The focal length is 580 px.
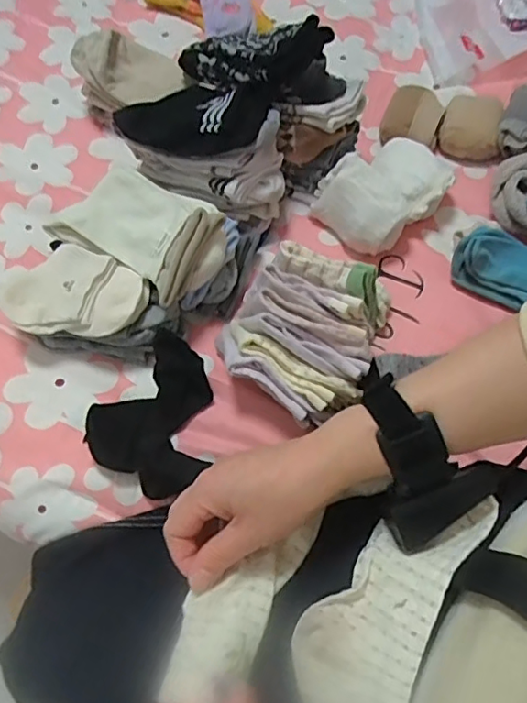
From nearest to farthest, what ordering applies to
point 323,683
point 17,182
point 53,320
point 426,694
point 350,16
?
point 426,694 < point 323,683 < point 53,320 < point 17,182 < point 350,16

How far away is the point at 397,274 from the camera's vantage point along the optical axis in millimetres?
585

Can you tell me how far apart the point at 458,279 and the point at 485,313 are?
0.141 ft

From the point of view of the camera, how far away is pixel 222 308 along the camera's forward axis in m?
0.56

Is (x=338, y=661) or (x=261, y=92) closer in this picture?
(x=338, y=661)

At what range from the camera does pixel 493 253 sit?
1.800ft

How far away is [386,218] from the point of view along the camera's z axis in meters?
0.55

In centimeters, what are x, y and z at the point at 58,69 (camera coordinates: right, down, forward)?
(-24.1, -33.2, 67.6)

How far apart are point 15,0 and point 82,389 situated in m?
0.53

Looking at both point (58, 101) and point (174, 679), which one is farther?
point (58, 101)

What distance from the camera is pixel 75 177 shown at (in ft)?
2.04

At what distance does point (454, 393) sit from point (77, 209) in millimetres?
388

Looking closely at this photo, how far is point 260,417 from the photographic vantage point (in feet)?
1.71

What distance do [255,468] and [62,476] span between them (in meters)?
0.23

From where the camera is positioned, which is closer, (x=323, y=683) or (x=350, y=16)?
(x=323, y=683)

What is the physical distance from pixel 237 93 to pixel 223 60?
0.256 feet

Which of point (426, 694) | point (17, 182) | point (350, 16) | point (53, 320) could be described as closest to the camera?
point (426, 694)

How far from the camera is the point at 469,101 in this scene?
0.65 m

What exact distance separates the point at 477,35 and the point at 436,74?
0.242 ft

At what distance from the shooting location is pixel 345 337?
0.48 meters

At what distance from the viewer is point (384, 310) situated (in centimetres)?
53.9

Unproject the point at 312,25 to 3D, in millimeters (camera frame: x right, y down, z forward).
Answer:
(45, -299, 526)

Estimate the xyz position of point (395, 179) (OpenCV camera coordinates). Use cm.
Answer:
(13.1, -17.1, 57.0)
